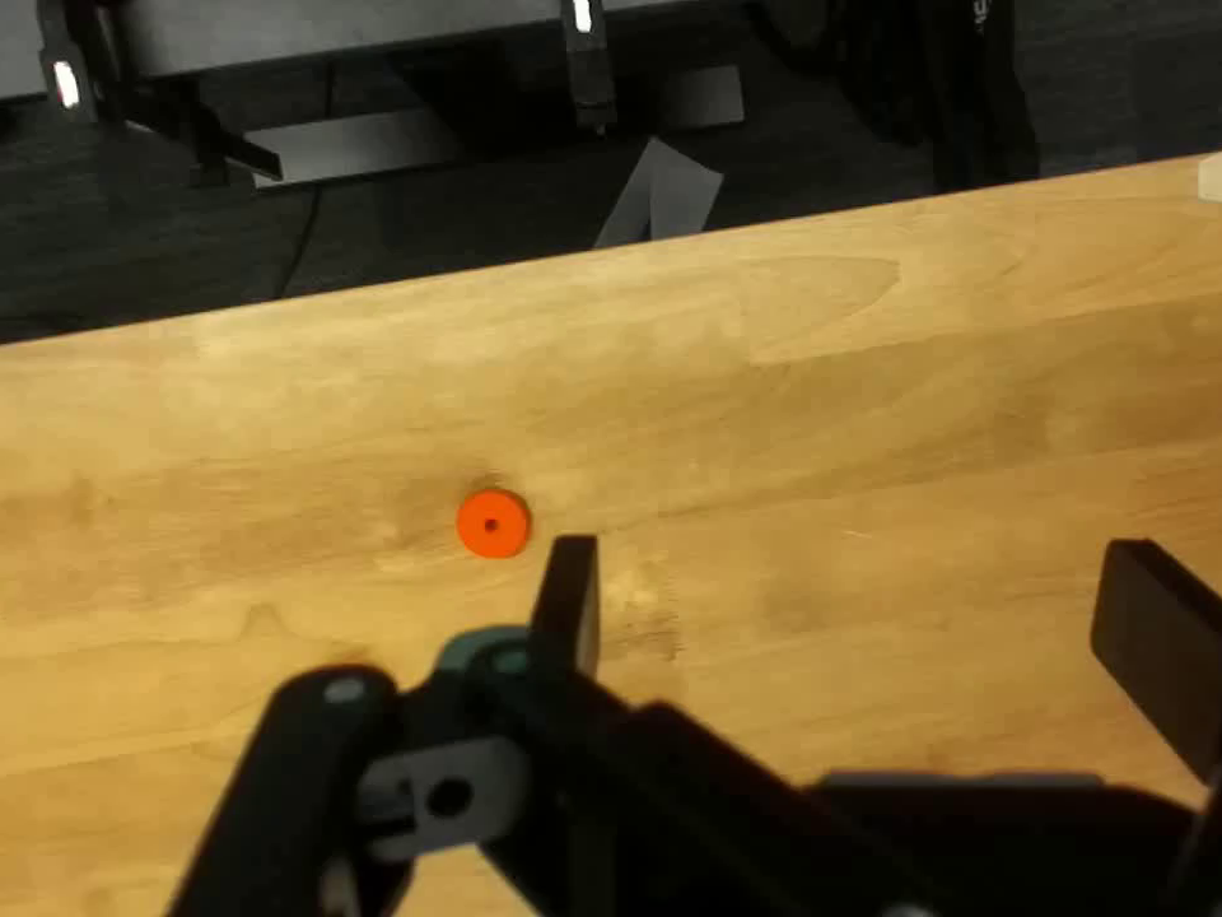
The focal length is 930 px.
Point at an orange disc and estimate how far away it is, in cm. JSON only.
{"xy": [495, 520], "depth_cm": 49.4}
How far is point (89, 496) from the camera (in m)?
0.487
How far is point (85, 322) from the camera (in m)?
1.281
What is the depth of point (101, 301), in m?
1.277
